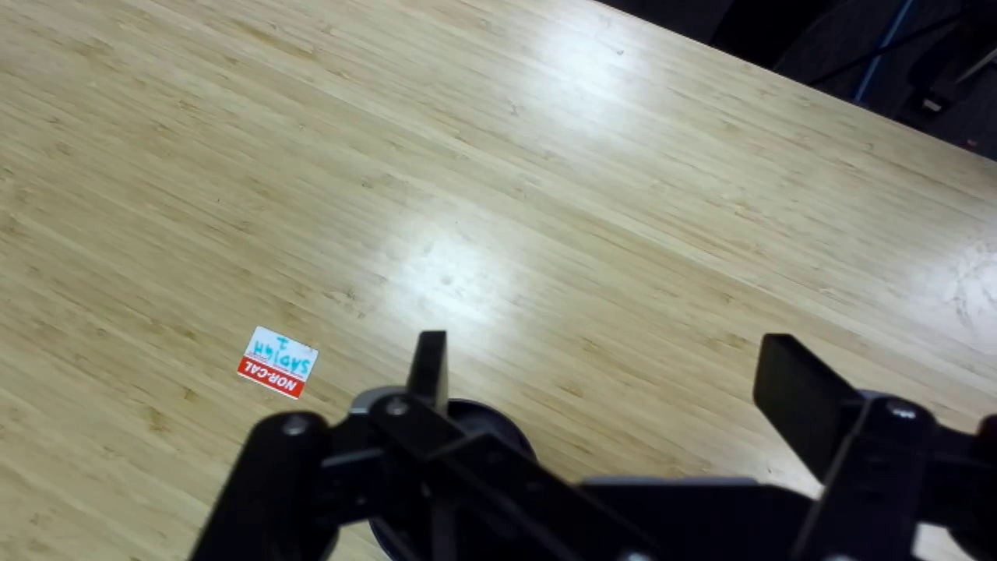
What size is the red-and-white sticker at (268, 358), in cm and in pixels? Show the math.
True size ≈ 5.0 cm
Edge pixels: (246, 348), (307, 375)
Size in the image = √((307 - 246)² + (375 - 348)²) = 67 px
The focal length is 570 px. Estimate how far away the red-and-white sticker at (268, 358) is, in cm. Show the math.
Distance from the camera = focal length · true size / size in the image = 570 · 5.0 / 67 = 42.5 cm
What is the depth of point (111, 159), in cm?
43.7
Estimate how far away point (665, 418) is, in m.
0.38
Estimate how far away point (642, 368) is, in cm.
39.0
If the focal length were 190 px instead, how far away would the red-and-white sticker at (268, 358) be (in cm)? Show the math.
Distance from the camera = focal length · true size / size in the image = 190 · 5.0 / 67 = 14.2 cm
